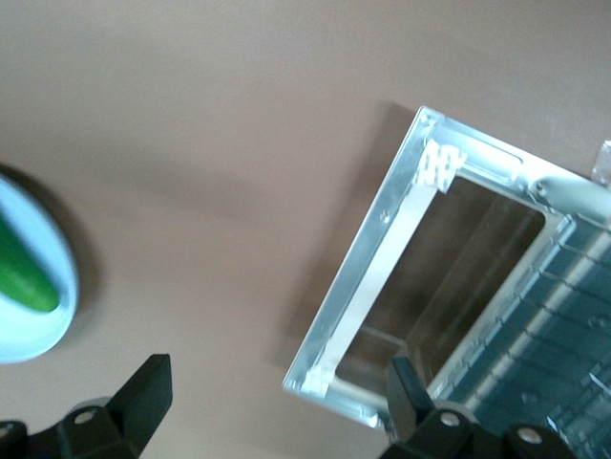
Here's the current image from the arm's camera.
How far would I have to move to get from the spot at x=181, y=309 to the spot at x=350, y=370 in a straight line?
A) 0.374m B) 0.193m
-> B
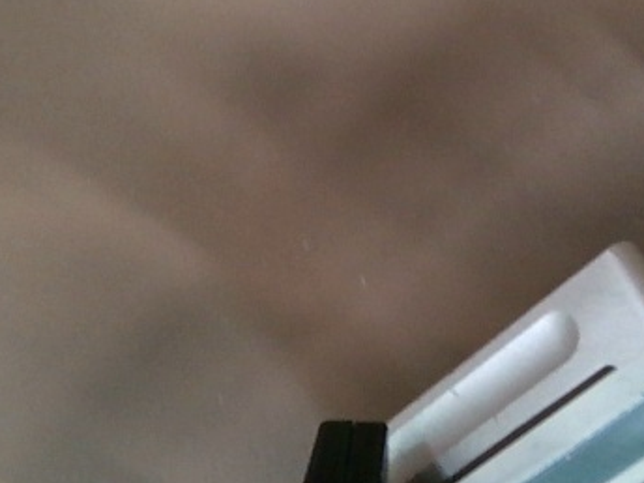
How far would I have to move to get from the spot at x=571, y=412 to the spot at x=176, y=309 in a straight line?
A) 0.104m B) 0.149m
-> B
